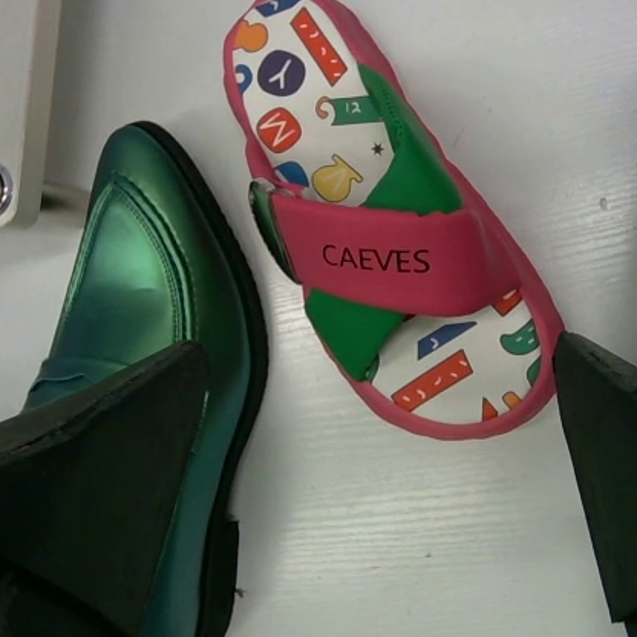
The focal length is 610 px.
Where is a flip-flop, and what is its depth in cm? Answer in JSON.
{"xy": [429, 307], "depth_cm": 24.1}
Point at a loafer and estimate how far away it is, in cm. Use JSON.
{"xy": [163, 277], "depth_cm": 30.7}
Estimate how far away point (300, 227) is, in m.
0.25
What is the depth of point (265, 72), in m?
0.31
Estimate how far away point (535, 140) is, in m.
0.31
